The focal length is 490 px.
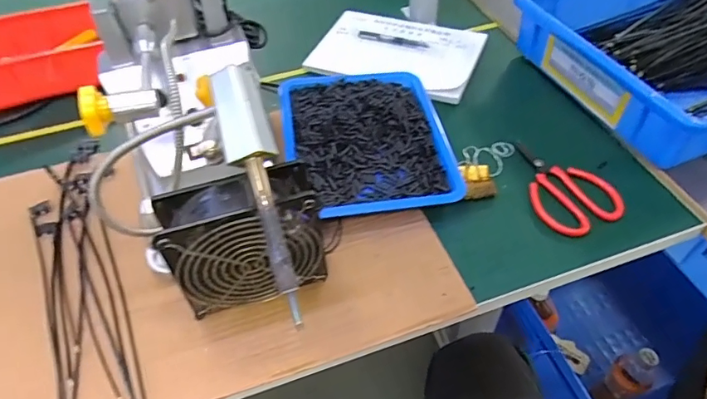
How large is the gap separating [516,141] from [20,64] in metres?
0.60

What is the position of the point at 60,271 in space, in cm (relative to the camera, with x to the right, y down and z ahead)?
(-27.7, 6.8, 46.8)

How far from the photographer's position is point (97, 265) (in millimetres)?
472

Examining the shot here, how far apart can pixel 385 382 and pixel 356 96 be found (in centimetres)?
70.7

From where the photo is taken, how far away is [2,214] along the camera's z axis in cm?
53.4

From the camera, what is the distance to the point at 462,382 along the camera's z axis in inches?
23.95

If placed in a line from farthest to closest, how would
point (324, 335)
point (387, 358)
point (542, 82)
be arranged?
1. point (387, 358)
2. point (542, 82)
3. point (324, 335)

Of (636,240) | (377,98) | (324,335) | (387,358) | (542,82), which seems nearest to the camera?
(324,335)

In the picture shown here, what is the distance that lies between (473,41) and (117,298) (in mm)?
542

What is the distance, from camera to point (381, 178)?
524mm

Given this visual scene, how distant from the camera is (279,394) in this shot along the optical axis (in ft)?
3.47

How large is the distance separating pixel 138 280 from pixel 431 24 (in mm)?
527

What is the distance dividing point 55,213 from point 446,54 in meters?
0.50

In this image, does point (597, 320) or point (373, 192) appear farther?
point (597, 320)

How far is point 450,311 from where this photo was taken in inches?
16.85

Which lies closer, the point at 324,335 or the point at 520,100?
the point at 324,335

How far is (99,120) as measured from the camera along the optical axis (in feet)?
1.27

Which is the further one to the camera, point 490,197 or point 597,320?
point 597,320

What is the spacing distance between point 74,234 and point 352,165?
0.947 feet

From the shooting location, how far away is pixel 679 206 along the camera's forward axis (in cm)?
50.2

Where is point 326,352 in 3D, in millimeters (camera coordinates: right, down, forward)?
(-23, 128, 413)

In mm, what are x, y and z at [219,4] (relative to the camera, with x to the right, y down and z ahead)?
(-134, -195, 495)

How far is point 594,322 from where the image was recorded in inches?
43.65
